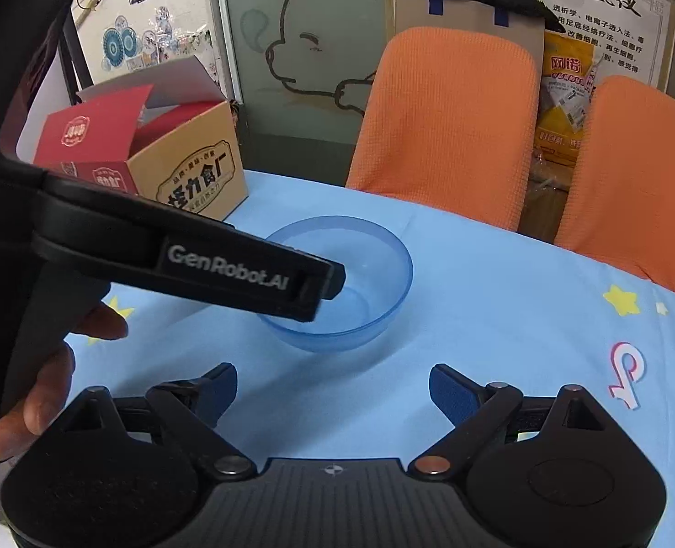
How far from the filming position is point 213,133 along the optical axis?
262 millimetres

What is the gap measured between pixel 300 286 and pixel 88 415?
75mm

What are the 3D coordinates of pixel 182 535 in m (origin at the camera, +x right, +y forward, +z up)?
(-0.023, 0.035, -0.038)

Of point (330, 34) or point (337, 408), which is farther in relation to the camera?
point (330, 34)

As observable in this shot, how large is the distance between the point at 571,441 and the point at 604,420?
18 mm

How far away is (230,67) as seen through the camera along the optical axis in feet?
4.333

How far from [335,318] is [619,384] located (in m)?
0.203

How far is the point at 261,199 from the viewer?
33.0 cm

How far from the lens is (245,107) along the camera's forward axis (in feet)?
4.740

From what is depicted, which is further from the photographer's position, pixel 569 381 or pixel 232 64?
pixel 232 64

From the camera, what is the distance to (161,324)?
22.5cm

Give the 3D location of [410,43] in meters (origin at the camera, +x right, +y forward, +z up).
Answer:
(0.147, 0.568, 0.470)

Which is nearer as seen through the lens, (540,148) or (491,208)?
(491,208)

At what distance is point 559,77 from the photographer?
67.6 cm

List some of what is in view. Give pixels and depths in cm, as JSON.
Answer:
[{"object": "bowl", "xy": [364, 296], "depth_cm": 23.1}]

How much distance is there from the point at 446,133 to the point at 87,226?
26.19 inches

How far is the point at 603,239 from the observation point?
541mm

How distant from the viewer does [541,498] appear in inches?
1.60
